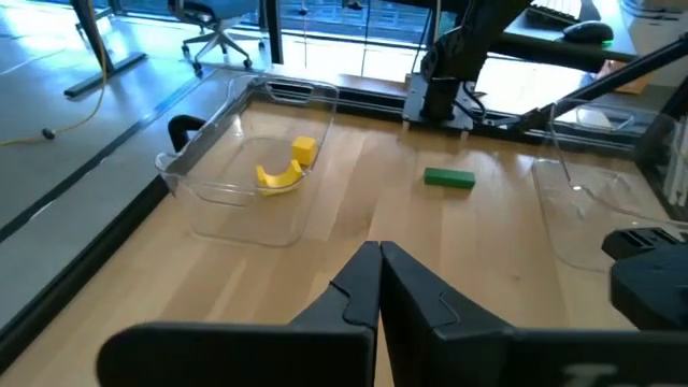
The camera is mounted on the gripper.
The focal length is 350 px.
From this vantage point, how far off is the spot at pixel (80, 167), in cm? The camera is 188.3 centimetres from the spot at pixel (80, 167).
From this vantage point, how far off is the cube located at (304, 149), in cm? The camera is 54.0 centimetres from the cube located at (304, 149).
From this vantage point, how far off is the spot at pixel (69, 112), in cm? The camera is 229.7 centimetres from the spot at pixel (69, 112).
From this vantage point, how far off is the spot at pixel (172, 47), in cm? The camera is 317.6 centimetres from the spot at pixel (172, 47).
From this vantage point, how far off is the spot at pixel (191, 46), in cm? The camera is 309.4 centimetres from the spot at pixel (191, 46).
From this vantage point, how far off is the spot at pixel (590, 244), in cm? The camera is 47.0 centimetres from the spot at pixel (590, 244).
